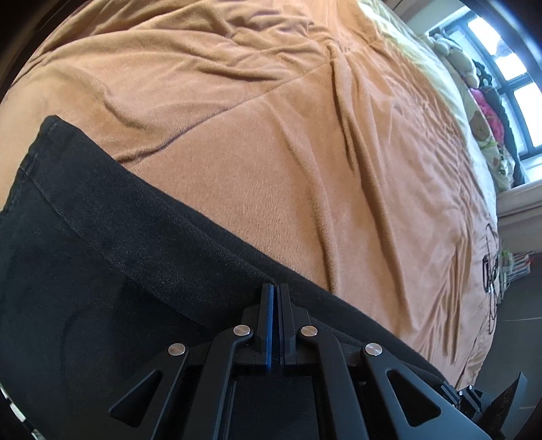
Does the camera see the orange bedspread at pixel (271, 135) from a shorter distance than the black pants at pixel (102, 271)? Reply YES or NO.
NO

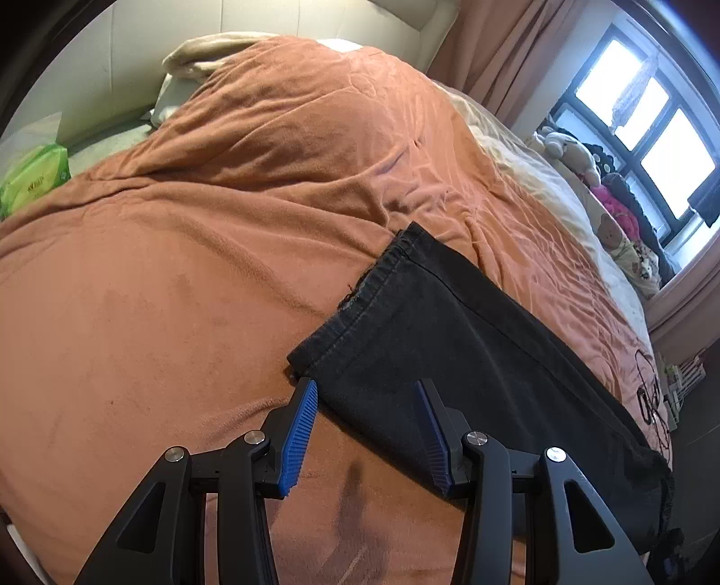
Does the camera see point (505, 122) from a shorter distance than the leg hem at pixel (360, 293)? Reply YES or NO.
NO

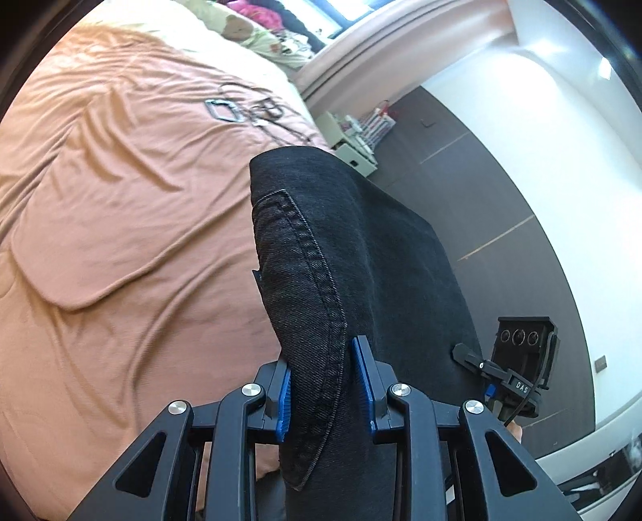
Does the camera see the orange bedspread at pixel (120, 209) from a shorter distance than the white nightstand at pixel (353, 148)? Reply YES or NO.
YES

